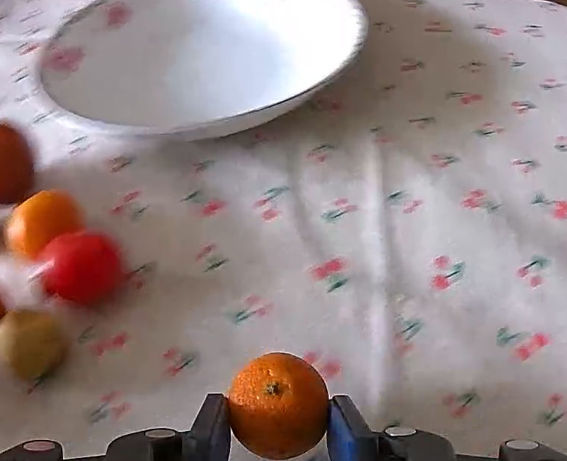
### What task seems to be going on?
Picking up fruit, likely for the bowl

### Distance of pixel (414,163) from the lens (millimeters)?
256

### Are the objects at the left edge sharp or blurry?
Blurry

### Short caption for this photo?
Robot gripper holding a small orange

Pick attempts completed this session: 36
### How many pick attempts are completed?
36 pick attempts

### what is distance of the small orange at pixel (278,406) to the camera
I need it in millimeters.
139

